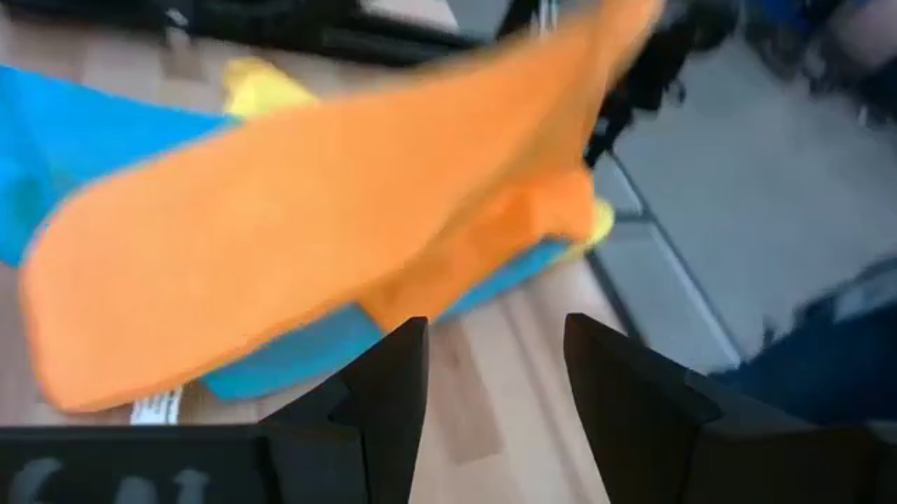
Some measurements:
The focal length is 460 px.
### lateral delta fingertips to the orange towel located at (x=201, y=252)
126 mm left.

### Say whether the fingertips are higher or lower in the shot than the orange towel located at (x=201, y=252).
Lower.

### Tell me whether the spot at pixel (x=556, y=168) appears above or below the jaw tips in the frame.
Above.

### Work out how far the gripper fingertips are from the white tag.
184 mm.

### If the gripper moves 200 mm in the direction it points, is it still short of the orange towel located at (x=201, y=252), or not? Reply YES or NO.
NO.

